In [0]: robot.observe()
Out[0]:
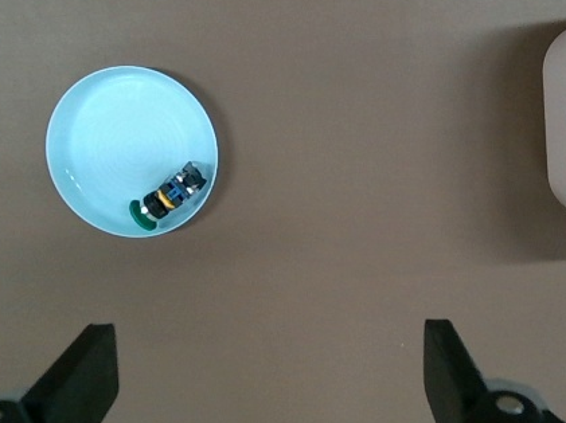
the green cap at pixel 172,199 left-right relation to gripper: left
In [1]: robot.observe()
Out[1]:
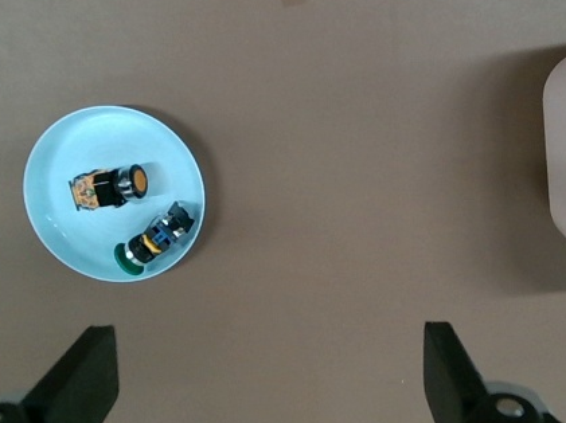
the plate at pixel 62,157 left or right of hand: left
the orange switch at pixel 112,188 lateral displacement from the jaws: 18.1 centimeters to the left
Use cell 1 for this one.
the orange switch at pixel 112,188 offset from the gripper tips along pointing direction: 34.4 centimeters
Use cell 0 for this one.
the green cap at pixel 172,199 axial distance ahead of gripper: 36.6 centimeters
